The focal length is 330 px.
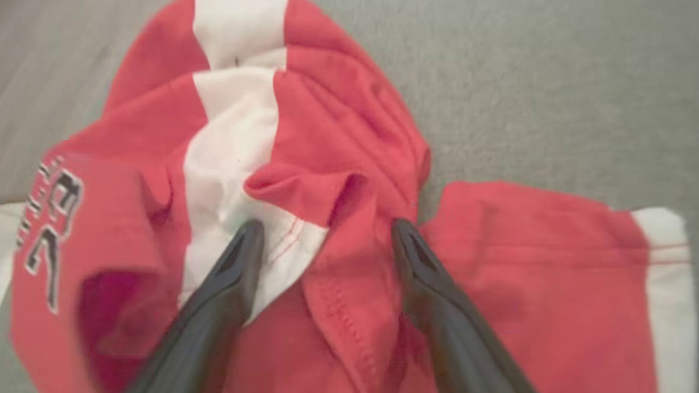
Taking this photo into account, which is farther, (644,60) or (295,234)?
(644,60)

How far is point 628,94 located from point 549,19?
69 millimetres

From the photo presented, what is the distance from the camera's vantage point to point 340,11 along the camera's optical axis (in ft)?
0.73

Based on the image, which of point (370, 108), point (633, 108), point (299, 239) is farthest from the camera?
point (633, 108)

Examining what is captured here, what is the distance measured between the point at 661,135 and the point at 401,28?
0.14 meters

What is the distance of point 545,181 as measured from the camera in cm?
14.1

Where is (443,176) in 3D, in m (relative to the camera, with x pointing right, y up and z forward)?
(0.041, 0.009, 0.146)

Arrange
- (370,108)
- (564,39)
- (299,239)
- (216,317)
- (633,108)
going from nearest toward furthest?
1. (216,317)
2. (299,239)
3. (370,108)
4. (633,108)
5. (564,39)

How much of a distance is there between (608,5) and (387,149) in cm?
18.3

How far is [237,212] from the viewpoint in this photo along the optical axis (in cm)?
10.6

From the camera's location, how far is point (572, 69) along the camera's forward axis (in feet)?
0.56

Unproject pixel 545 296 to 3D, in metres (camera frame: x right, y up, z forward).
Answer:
(0.060, -0.031, 0.103)

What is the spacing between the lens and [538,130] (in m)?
0.15

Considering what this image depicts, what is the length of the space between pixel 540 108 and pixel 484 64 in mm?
40

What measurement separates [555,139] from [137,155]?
181 millimetres

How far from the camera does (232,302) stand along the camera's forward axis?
7.4cm

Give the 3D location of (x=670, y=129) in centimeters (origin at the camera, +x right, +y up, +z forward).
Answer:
(14.0, 2.9, 14.7)

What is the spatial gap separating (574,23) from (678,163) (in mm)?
102

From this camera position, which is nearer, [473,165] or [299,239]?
[299,239]

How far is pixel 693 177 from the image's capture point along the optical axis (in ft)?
0.44

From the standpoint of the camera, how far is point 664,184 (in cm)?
13.5

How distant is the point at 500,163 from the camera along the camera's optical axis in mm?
147
